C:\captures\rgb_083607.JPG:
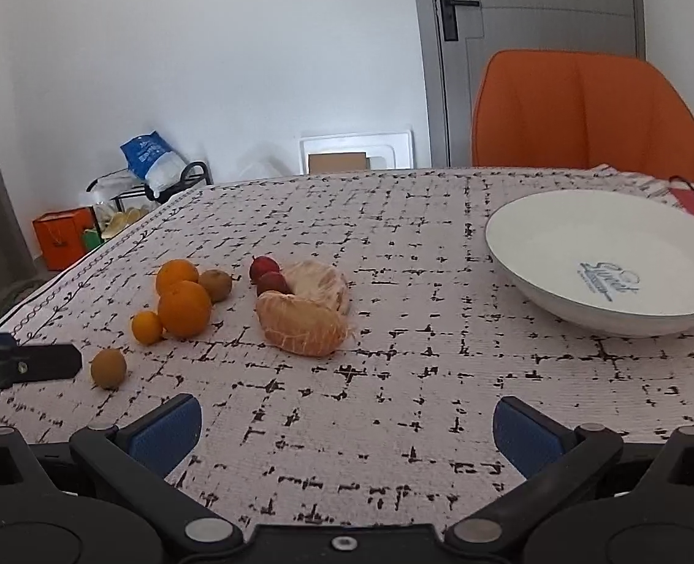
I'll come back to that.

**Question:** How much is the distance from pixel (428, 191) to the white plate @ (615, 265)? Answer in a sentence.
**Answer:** The actual distance between pixel (428, 191) and the white plate @ (615, 265) is close to 240 millimeters.

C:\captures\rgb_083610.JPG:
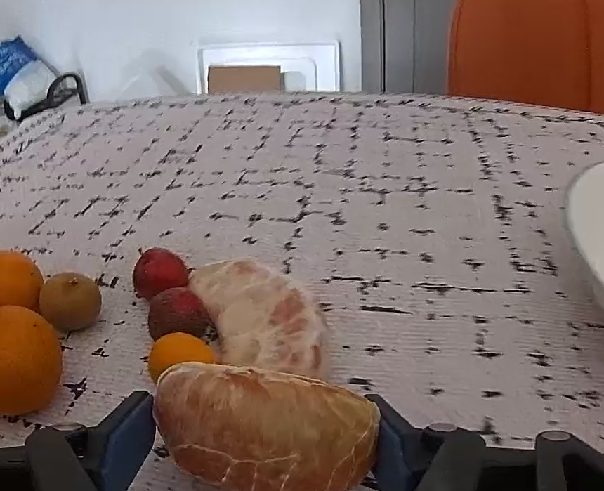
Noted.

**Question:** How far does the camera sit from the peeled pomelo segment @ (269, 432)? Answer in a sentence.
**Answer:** The distance from the camera to the peeled pomelo segment @ (269, 432) is 112 millimeters.

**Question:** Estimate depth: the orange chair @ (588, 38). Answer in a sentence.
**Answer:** The orange chair @ (588, 38) sits 639 millimeters from the camera.

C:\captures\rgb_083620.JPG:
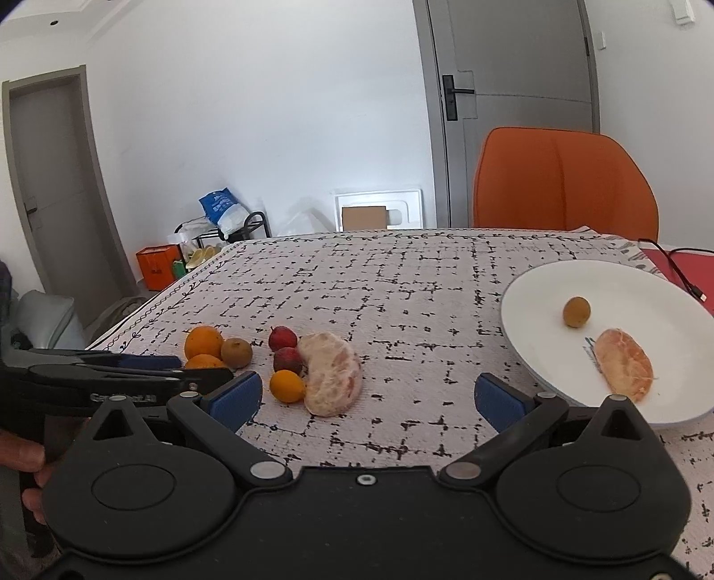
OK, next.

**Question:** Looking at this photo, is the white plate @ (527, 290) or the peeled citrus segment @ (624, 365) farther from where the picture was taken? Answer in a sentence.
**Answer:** Comparing the white plate @ (527, 290) with the peeled citrus segment @ (624, 365), the object at greater depth is the white plate.

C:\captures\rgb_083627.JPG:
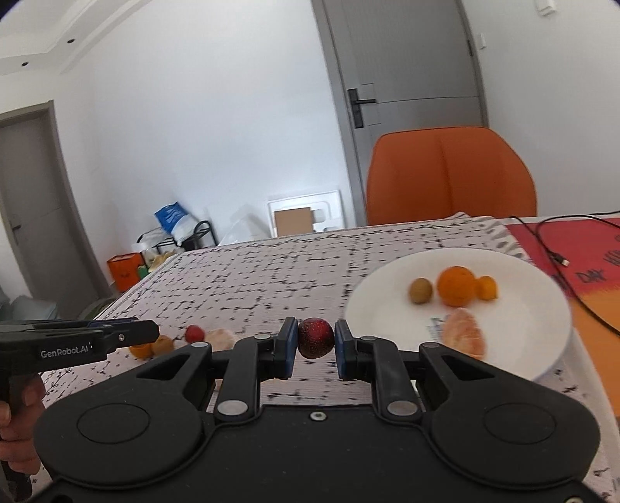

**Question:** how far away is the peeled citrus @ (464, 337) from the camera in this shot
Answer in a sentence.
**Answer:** The peeled citrus @ (464, 337) lies at roughly 205 millimeters from the camera.

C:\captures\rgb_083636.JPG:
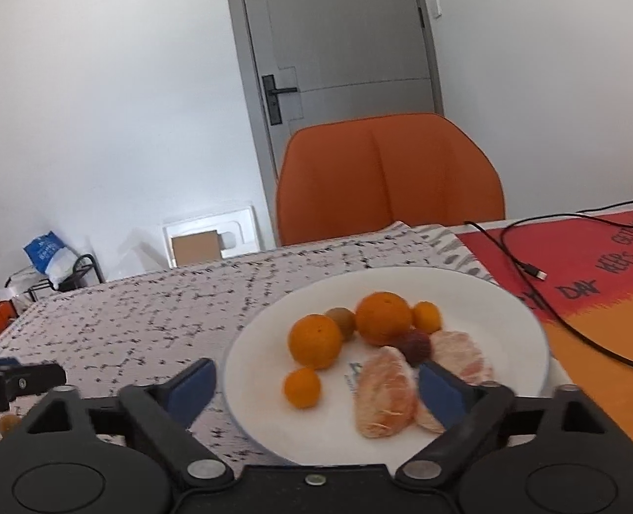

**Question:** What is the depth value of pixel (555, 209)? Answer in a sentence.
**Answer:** The distance between the lens and pixel (555, 209) is 893 millimeters.

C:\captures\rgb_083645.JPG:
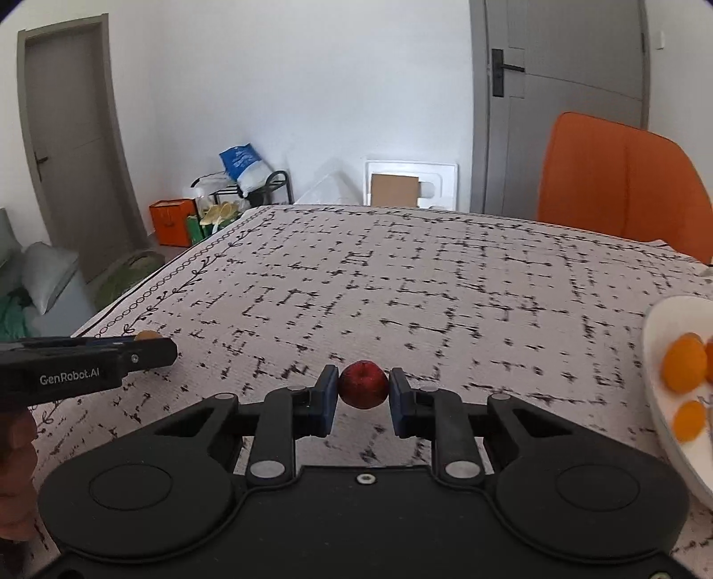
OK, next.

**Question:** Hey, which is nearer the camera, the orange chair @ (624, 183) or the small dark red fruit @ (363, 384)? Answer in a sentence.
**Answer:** In the depth comparison of the orange chair @ (624, 183) and the small dark red fruit @ (363, 384), the closer one is the small dark red fruit.

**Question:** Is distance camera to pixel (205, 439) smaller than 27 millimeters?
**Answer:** No.

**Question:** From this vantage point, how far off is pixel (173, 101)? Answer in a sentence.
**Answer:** Pixel (173, 101) lies at roughly 1713 millimeters from the camera.

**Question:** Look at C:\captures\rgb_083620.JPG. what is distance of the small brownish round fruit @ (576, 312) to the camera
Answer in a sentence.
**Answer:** The small brownish round fruit @ (576, 312) has a depth from the camera of 240 millimeters.

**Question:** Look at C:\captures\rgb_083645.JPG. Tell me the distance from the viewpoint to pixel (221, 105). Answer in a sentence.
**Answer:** The camera is separated from pixel (221, 105) by 1665 millimeters.

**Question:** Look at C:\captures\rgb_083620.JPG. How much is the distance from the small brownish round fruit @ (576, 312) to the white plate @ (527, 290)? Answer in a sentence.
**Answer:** Taking depth into account, the small brownish round fruit @ (576, 312) and the white plate @ (527, 290) are 49 millimeters apart.

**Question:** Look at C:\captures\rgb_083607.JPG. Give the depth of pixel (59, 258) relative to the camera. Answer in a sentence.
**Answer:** By my estimate, pixel (59, 258) is 2306 millimeters from the camera.

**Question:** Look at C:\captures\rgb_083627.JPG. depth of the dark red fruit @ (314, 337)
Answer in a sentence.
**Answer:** Along the camera's viewing axis, the dark red fruit @ (314, 337) is 122 millimeters out.

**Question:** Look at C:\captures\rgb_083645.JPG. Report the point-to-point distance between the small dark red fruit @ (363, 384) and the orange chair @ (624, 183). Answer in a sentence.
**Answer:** distance from the small dark red fruit @ (363, 384) to the orange chair @ (624, 183) is roughly 715 millimeters

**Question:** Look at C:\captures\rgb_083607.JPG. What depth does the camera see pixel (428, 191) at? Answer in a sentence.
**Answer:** The depth of pixel (428, 191) is 508 millimeters.

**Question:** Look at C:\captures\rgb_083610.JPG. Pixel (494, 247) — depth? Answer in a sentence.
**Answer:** Pixel (494, 247) appears at a camera distance of 254 millimeters.

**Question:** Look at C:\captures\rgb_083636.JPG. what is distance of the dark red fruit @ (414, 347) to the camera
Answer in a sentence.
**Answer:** Measured from the camera, the dark red fruit @ (414, 347) is 231 millimeters away.

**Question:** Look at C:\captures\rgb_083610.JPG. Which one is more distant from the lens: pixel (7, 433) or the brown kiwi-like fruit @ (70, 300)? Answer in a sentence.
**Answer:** Between pixel (7, 433) and the brown kiwi-like fruit @ (70, 300), the one lying at greater depth is the brown kiwi-like fruit @ (70, 300).

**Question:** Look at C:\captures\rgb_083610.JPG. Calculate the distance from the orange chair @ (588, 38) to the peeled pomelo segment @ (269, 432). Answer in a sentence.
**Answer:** Taking depth into account, the orange chair @ (588, 38) and the peeled pomelo segment @ (269, 432) are 762 millimeters apart.

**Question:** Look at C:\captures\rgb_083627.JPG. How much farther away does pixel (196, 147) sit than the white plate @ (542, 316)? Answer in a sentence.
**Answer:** How much farther pixel (196, 147) is than the white plate @ (542, 316) from the camera: 1568 millimeters.

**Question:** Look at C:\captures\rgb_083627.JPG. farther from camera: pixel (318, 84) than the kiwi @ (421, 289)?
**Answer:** Yes.

